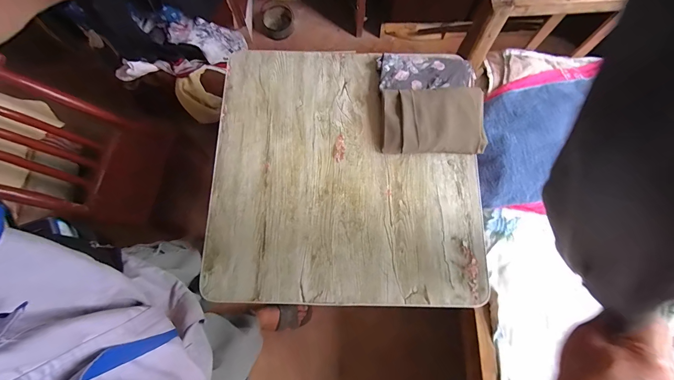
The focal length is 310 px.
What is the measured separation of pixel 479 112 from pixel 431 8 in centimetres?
88.5

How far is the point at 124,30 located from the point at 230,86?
47.5 centimetres

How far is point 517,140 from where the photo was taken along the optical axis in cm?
82.6

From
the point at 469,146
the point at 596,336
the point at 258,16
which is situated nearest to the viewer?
the point at 596,336

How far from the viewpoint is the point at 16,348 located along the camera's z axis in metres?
0.201

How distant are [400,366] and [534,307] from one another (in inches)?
23.59

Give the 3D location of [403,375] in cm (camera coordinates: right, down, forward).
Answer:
(25.2, 70.3, 119.0)

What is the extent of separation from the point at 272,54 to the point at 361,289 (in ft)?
2.182

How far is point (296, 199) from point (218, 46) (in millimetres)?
722

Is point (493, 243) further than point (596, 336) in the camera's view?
Yes

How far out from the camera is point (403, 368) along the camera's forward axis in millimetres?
1201

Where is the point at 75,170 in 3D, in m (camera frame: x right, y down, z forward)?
(-0.970, -0.073, 1.164)

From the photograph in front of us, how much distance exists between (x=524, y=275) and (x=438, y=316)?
1.528 feet

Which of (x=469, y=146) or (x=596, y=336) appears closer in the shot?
(x=596, y=336)

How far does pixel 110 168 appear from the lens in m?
1.110

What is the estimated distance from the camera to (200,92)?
45.28 inches

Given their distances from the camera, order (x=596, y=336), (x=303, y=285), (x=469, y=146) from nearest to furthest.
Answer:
1. (x=596, y=336)
2. (x=303, y=285)
3. (x=469, y=146)

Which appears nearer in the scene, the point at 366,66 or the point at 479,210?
the point at 479,210

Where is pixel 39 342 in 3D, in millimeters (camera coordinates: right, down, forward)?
(-206, 106, 217)

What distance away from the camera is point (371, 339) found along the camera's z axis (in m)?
1.267

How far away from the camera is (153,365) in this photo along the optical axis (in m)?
0.324

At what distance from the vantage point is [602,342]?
285 millimetres

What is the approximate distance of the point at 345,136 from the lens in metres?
0.821
